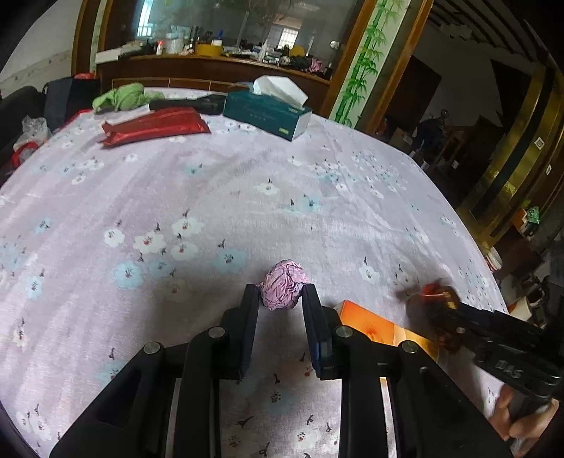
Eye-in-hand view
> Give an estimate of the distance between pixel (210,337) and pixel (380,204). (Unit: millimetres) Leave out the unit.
291
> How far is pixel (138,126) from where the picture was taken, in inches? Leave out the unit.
9.4
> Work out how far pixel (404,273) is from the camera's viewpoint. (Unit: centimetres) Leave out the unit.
20.9
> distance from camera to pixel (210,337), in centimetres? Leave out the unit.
7.1
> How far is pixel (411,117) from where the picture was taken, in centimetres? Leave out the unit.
364.8
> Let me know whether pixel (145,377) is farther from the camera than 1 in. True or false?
True
